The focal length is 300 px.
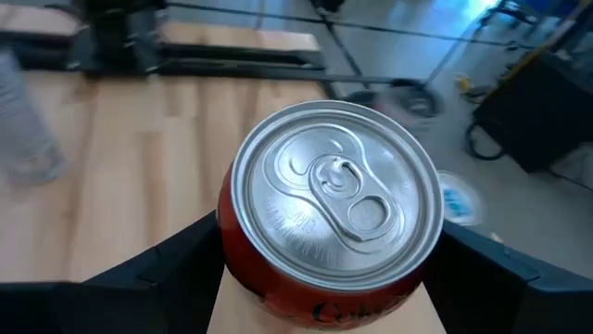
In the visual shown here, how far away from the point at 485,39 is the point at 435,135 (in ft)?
7.282

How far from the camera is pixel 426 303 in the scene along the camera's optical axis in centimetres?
32.4

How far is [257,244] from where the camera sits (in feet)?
0.215

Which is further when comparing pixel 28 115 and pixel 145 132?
pixel 145 132

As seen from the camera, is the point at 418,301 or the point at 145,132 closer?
the point at 418,301

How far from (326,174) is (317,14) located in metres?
3.180

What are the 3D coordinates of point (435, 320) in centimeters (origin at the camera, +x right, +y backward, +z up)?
(14.9, -31.5, -16.0)

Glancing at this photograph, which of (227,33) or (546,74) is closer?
(227,33)

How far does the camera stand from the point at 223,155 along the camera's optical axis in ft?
1.445

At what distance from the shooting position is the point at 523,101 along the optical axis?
6.307 ft

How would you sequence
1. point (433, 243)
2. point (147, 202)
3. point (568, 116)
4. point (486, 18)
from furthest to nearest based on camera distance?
point (486, 18) > point (568, 116) > point (147, 202) > point (433, 243)

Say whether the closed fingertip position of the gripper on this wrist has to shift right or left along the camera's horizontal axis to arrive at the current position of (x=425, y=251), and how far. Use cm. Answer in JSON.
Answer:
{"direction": "right", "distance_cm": 2.0}

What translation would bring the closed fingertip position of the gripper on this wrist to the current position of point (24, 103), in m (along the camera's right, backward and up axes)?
(-0.265, -0.173, 0.080)

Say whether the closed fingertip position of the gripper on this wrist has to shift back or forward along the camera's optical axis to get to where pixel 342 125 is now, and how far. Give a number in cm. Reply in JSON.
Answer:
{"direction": "back", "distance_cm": 2.5}

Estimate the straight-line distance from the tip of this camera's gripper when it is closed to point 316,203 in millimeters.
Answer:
40

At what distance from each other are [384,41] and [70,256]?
3.069 meters

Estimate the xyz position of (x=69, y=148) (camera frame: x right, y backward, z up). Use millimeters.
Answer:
(-289, -385, 26)

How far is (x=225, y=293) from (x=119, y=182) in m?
0.192

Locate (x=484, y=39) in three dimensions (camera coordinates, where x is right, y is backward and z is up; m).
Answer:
(2.173, -3.398, 1.475)

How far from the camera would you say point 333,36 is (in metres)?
2.658

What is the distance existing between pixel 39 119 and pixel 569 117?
7.980ft

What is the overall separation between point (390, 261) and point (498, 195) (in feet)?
7.050

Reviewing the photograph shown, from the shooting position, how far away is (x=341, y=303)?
2.56 inches

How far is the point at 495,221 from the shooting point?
1678 mm

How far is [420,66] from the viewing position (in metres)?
2.716

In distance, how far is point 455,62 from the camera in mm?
2891

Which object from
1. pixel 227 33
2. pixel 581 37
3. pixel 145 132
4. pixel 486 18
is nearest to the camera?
pixel 145 132
